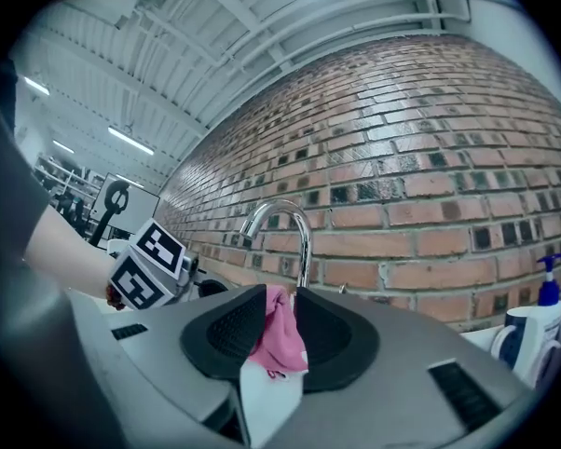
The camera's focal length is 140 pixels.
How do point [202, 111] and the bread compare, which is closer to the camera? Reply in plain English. I'd need a view that shows the bread, and this one doesn't.
Find the depth of the chrome gooseneck faucet. A rough figure will do. Reply in plain English. The chrome gooseneck faucet sits about 10 inches away.
